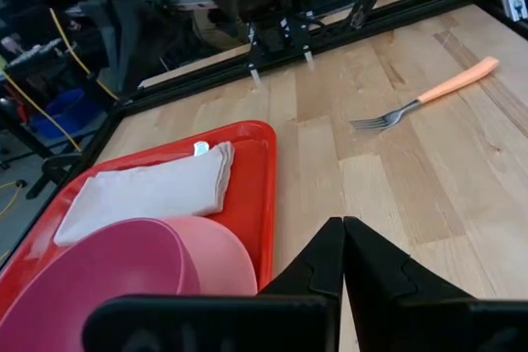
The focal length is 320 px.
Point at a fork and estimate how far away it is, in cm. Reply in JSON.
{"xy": [483, 67], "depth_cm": 39.4}
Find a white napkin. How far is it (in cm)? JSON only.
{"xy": [175, 189], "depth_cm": 40.5}
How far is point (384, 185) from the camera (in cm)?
32.7
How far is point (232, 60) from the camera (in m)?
0.669
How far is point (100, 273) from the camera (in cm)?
28.4
